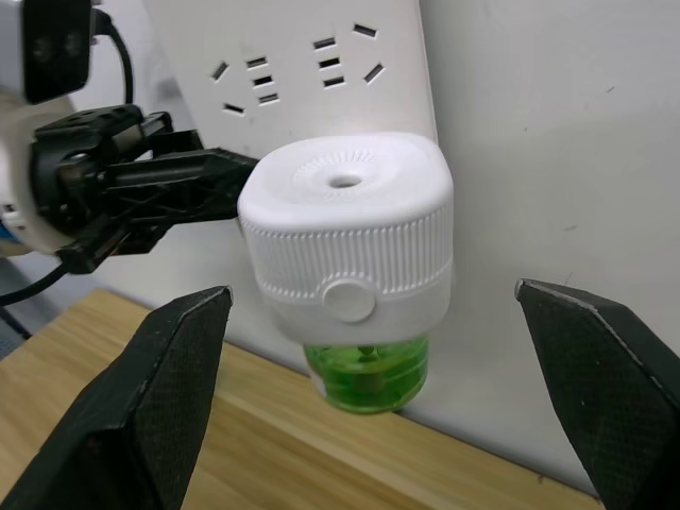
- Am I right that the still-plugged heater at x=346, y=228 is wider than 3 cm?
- Yes
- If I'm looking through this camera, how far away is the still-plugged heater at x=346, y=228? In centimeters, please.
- 9.4 cm
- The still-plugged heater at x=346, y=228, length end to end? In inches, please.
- 3.9 in
